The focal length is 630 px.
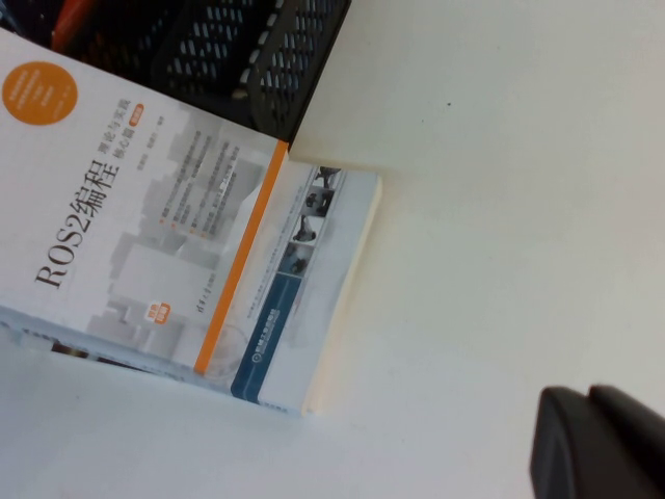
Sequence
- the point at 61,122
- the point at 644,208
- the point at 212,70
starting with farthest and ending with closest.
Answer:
the point at 212,70, the point at 644,208, the point at 61,122

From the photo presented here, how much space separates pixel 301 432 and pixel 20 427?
8.35 inches

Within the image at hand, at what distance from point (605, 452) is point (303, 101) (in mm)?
500

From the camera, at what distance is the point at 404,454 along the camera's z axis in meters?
0.419

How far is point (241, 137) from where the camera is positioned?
45.5 cm

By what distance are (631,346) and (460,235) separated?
0.459 feet

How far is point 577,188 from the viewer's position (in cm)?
48.6

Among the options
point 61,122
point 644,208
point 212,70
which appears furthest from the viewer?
point 212,70

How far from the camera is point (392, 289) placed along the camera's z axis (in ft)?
1.551

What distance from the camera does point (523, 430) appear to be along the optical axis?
0.414 meters

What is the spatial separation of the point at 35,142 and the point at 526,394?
36.0 cm

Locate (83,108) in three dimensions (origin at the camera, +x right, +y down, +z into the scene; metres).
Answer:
(-0.163, -0.102, 0.419)

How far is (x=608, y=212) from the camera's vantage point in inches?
18.62

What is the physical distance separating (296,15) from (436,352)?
0.946 ft

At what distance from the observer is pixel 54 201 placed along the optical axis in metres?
0.407

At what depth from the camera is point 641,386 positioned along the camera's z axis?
415 millimetres

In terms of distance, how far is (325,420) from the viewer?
1.433ft

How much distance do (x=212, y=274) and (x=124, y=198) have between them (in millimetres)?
77

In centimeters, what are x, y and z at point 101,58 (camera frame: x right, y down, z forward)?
(-19.7, -17.6, 54.7)

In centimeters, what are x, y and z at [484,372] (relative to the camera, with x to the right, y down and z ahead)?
(10.6, 7.5, 43.4)

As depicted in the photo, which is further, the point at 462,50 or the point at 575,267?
the point at 462,50

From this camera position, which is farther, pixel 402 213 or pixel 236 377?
pixel 402 213

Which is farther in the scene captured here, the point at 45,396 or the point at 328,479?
the point at 45,396
